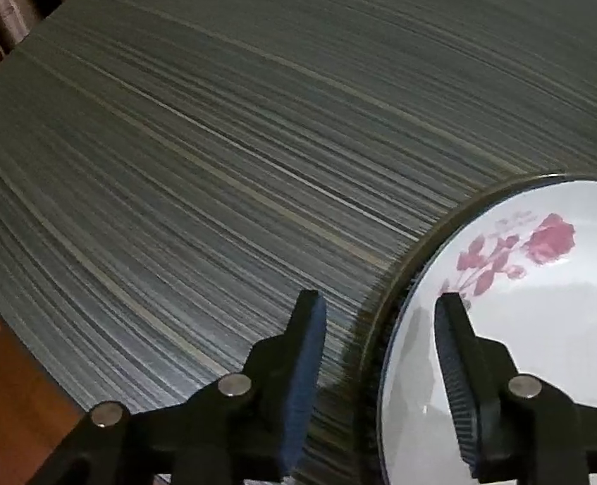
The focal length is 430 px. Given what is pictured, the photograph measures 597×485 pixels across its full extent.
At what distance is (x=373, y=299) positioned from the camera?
0.598 ft

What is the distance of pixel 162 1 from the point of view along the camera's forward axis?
0.272 meters

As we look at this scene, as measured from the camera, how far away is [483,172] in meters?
0.198

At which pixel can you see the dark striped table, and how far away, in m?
(244, 94), 0.230 m

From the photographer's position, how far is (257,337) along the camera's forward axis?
0.182 metres

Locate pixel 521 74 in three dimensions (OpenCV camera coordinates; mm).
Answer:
(130, -99, 219)

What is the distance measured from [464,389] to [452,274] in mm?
62

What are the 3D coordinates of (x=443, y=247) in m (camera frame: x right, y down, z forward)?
(0.047, 0.002, 0.137)

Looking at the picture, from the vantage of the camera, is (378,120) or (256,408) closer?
(256,408)

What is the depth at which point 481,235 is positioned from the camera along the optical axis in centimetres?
14.3

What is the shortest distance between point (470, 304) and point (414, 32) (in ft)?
0.577

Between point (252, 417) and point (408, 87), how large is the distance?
196 millimetres

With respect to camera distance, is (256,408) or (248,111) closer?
(256,408)

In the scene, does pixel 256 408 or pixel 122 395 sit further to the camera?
pixel 122 395

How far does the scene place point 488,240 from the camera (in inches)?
5.72

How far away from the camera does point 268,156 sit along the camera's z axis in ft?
0.700

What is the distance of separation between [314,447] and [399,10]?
0.829 feet

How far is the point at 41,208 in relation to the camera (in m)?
0.218
